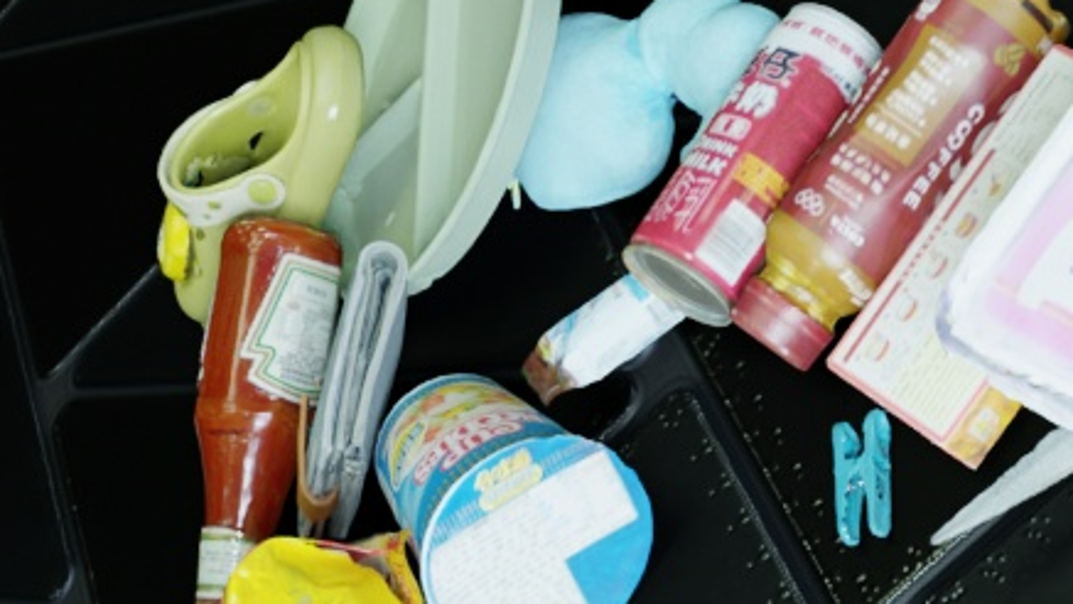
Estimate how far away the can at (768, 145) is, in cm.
93.9
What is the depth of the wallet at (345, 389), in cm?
100.9
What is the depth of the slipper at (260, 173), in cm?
112.3
